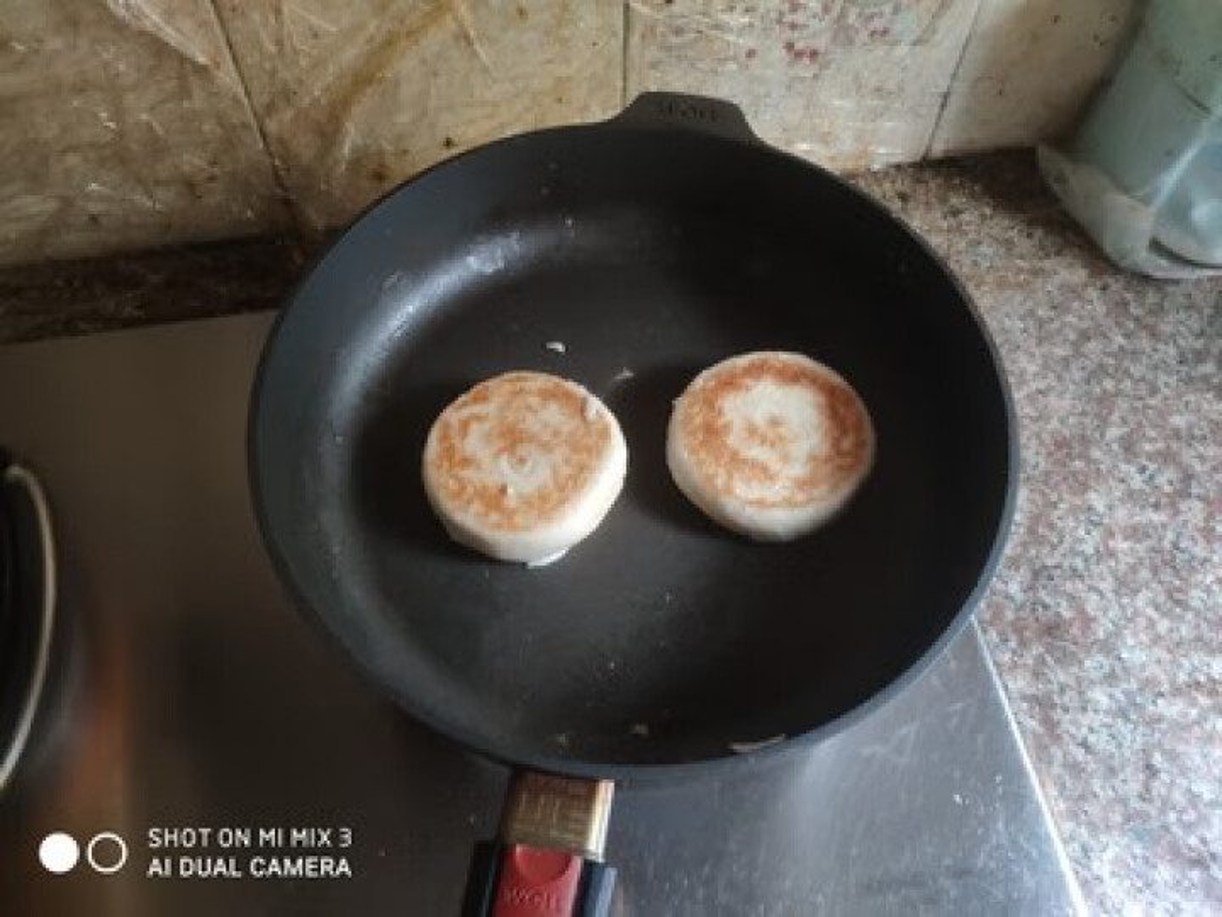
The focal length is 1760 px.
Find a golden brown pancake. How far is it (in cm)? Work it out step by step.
Pixel: (523, 466)
Edge pixels: (426, 491), (623, 440)
Apparent size = √((623 - 426)² + (491 - 440)²) = 203 px
Actual size ≈ 7.8 cm
Distance from the camera = focal length · actual size / apparent size = 1760 · 7.8 / 203 = 67.6 cm
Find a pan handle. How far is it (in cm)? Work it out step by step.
Pixel: (686, 114)
Edge pixels: (608, 121), (762, 141)
Apparent size = √((762 - 608)² + (141 - 121)²) = 155 px
Actual size ≈ 6.2 cm
Distance from the camera = focal length · actual size / apparent size = 1760 · 6.2 / 155 = 70.4 cm
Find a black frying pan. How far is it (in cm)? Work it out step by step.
Pixel: (657, 571)
Edge pixels: (257, 408), (1010, 483)
Apparent size = √((1010 - 257)² + (483 - 408)²) = 757 px
Actual size ≈ 29.5 cm
Distance from the camera = focal length · actual size / apparent size = 1760 · 29.5 / 757 = 68.6 cm
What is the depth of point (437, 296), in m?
0.729
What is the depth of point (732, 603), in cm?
66.8
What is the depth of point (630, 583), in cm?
67.2
